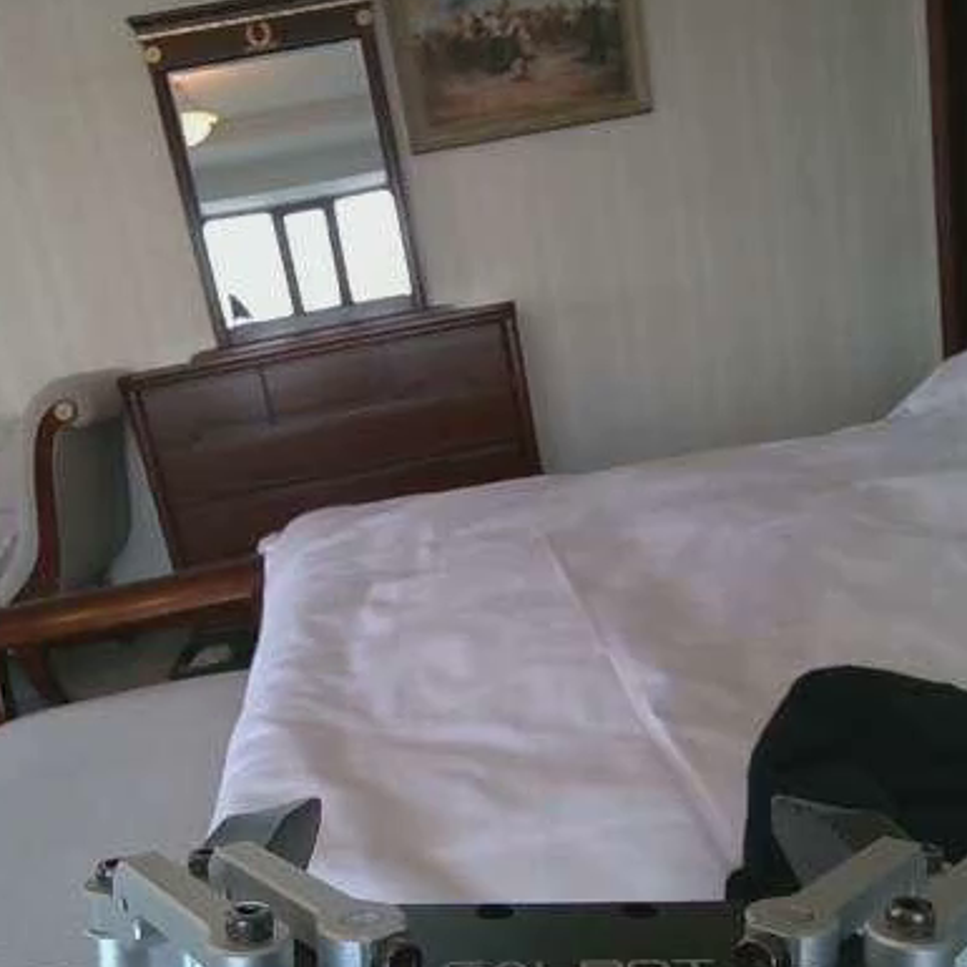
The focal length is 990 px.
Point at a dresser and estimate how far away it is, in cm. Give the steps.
Pixel: (408, 403)
Endpoints: (149, 477), (524, 372)
Apparent size = sqrt((524 - 149)^2 + (477 - 372)^2) = 389 px
Actual size: about 113.1 cm
Depth = focal length * actual size / apparent size = 990 * 113.1 / 389 = 287.8 cm
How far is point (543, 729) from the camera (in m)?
0.66
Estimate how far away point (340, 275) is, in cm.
320.5
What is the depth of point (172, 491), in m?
2.88
